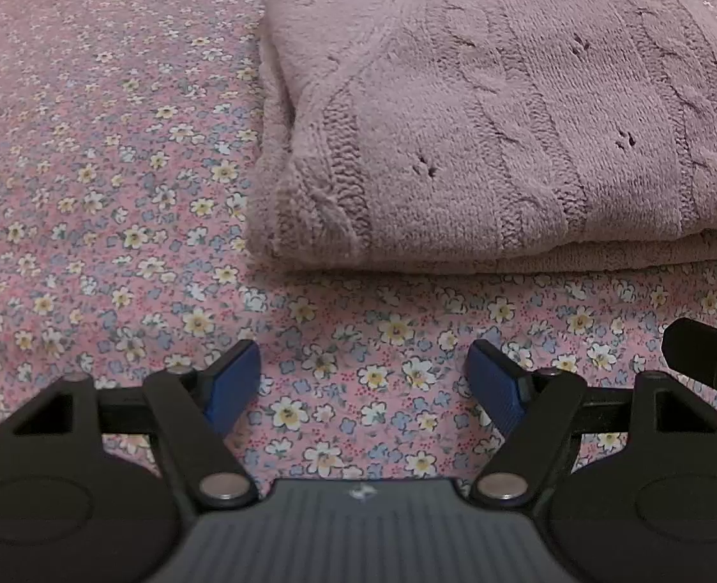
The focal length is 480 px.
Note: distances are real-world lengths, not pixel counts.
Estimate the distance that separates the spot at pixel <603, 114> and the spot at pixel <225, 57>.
I'd say 191 millimetres.

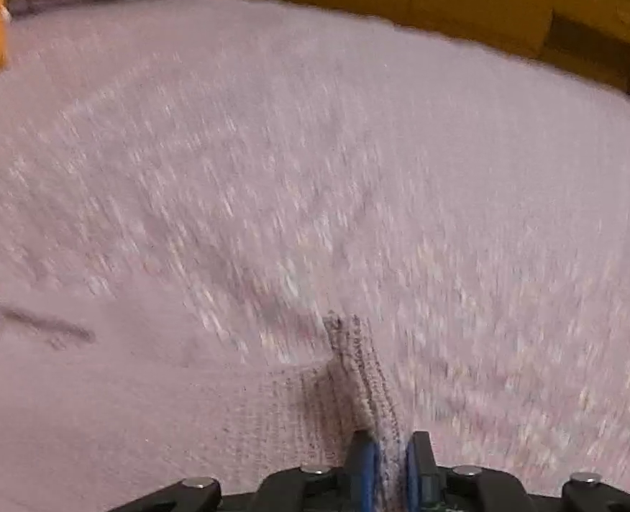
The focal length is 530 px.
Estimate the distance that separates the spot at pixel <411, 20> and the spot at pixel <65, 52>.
I'd say 1675 millimetres.

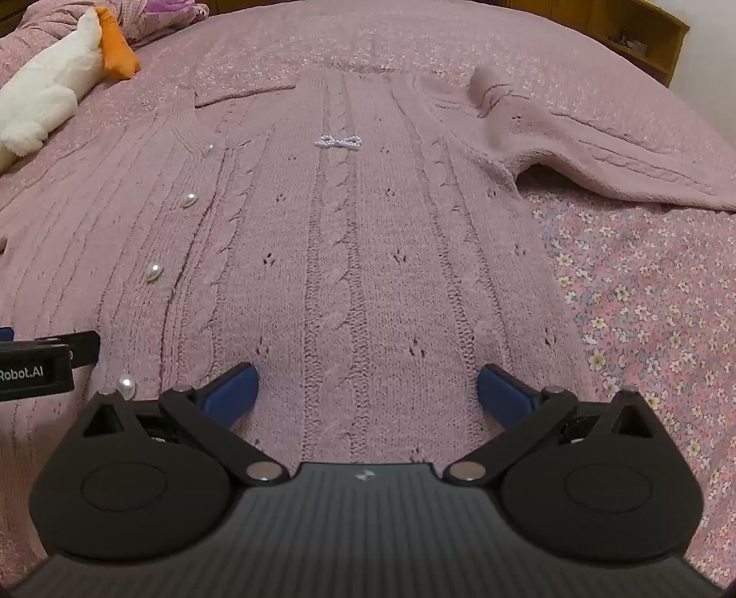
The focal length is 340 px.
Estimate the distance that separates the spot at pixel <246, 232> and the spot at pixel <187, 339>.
I'd say 59 millimetres.

